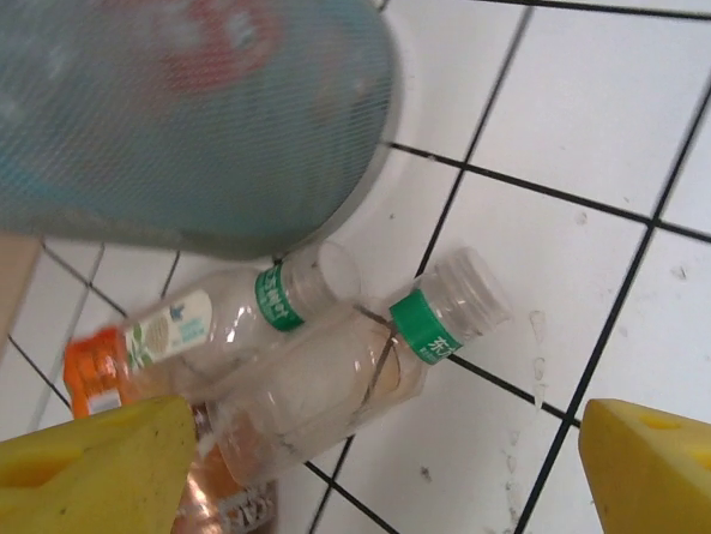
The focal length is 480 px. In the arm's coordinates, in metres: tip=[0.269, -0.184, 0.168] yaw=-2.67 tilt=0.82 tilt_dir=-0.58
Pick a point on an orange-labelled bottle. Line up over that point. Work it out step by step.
Orange-labelled bottle: at (97, 372)
Spot straight below the gripper: (538, 384)
Gap right in the picture ≈ -0.270 m
Gap up in the picture ≈ 0.004 m
Picture right, in the arm's axes = (cos(yaw), sin(yaw)) = (cos(-2.67), sin(-2.67)) = (-0.891, -0.454)
Picture up, in the arm's axes = (-sin(yaw), cos(yaw)) = (0.454, -0.891)
Move = gap right × picture right + gap up × picture up = -0.270 × (-0.891, -0.454) + 0.004 × (0.454, -0.891) = (0.242, 0.119) m
Goal = tip + move = (0.269, -0.184) + (0.242, 0.119) = (0.511, -0.065) m
Length of the move = √(0.242² + 0.119²) = 0.270 m
Already lined up (within 0.02 m)? 0.270 ≥ 0.02, so no
